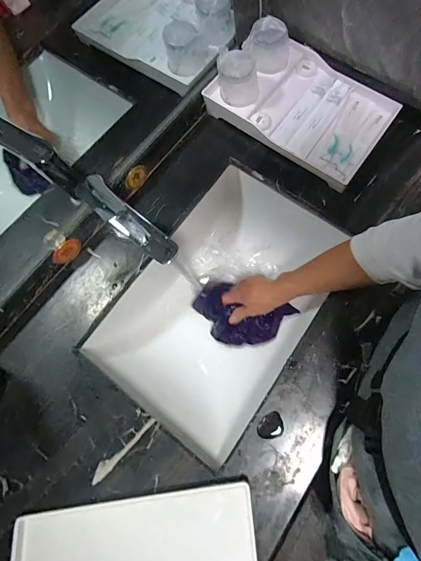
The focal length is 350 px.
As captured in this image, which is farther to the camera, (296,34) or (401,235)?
(296,34)

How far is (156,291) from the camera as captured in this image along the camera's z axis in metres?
0.752

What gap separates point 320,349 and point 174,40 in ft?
1.971

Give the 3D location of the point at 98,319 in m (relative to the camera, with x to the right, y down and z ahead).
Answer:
(-0.178, 0.057, 0.631)

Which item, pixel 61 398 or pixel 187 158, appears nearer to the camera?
pixel 61 398

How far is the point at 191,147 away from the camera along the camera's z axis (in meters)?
0.696

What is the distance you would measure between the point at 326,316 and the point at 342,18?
1.763 feet

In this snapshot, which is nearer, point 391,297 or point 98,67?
point 391,297

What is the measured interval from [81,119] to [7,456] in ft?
2.208

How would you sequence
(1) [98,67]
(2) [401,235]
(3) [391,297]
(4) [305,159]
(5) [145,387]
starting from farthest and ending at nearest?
(1) [98,67] → (5) [145,387] → (4) [305,159] → (3) [391,297] → (2) [401,235]

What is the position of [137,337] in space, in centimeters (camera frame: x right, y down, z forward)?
(-13.1, 10.0, 72.0)

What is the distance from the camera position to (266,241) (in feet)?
2.475

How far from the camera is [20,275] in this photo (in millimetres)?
619

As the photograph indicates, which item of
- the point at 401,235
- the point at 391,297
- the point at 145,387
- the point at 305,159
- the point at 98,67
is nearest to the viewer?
the point at 401,235

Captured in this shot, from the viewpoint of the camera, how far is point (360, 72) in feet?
1.937

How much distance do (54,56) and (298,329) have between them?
2.668ft

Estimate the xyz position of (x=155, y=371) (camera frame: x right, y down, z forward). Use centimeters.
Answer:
(-9.1, 15.8, 69.6)

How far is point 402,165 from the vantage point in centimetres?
64.5

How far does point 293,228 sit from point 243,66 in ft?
1.110

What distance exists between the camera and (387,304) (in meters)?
0.543

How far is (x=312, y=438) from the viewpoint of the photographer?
0.537 metres

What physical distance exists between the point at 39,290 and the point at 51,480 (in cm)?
27.9

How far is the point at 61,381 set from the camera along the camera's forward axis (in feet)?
2.017
